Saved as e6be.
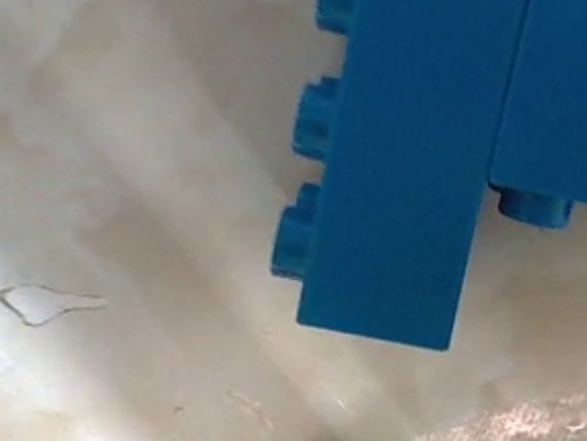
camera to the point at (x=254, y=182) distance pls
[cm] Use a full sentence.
The point at (x=254, y=182) appears at a camera distance of 13.0 cm.

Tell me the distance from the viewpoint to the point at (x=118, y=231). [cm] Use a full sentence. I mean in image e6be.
In camera coordinates, the point at (x=118, y=231) has a depth of 13.5 cm.

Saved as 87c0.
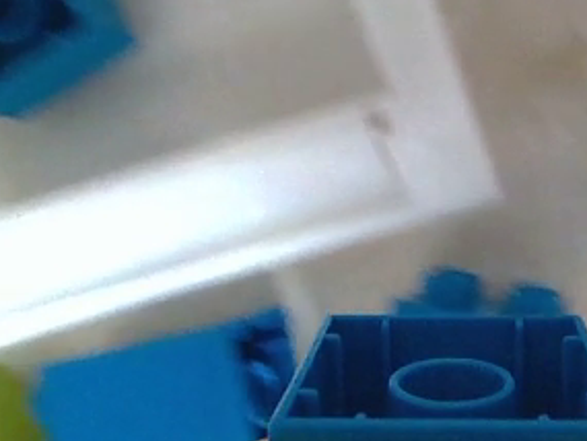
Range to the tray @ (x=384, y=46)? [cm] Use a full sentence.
The z-distance from the camera to the tray @ (x=384, y=46) is 11.2 cm.

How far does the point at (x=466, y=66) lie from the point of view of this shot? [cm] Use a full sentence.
From the lens, the point at (x=466, y=66) is about 16.6 cm away.

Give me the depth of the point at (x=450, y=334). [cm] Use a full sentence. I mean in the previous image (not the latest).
The distance from the camera to the point at (x=450, y=334) is 9.9 cm.

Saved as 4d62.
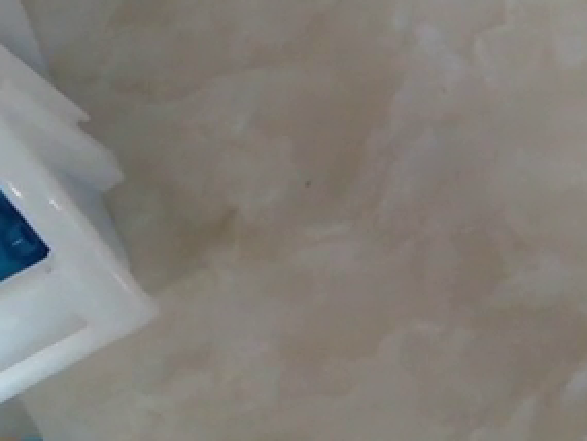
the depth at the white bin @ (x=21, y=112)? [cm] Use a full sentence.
The range from the camera to the white bin @ (x=21, y=112) is 20.2 cm.

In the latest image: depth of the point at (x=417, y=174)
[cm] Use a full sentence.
The distance from the camera to the point at (x=417, y=174) is 24.1 cm.

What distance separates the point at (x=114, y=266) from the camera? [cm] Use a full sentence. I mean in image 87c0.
The distance between the lens and the point at (x=114, y=266) is 15.1 cm.

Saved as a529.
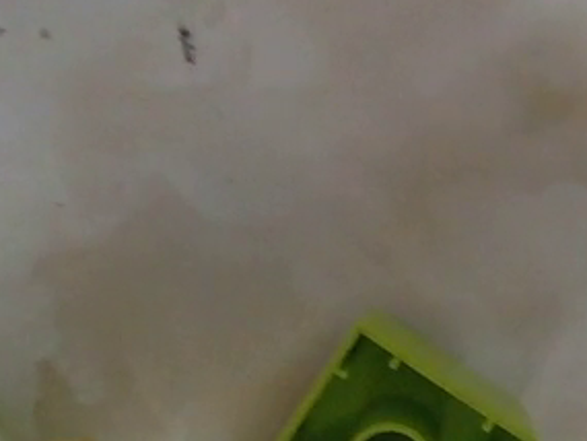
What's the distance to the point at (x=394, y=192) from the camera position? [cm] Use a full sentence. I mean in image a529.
The point at (x=394, y=192) has a depth from the camera of 13.8 cm.

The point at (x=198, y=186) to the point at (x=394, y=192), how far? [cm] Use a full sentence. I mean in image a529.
The distance from the point at (x=198, y=186) to the point at (x=394, y=192) is 3.4 cm.

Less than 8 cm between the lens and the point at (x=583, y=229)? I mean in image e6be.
no

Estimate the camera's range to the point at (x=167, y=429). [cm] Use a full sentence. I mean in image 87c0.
Looking through the camera, the point at (x=167, y=429) is about 15.3 cm away.

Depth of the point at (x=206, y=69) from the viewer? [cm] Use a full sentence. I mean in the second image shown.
The range from the camera to the point at (x=206, y=69) is 18.1 cm.

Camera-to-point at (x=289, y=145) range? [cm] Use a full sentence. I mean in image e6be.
From where the picture was taken, the point at (x=289, y=145) is about 12.8 cm away.

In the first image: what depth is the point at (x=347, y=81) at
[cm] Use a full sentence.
From where the picture was taken, the point at (x=347, y=81) is about 9.3 cm away.

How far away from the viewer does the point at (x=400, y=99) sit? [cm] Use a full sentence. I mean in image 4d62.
The point at (x=400, y=99) has a depth from the camera of 24.9 cm.

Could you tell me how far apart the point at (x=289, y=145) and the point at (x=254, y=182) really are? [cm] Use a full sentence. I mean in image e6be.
A straight line from the point at (x=289, y=145) to the point at (x=254, y=182) would be 0.8 cm long.

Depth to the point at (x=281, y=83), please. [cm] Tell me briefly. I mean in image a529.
The point at (x=281, y=83) sits 14.1 cm from the camera.

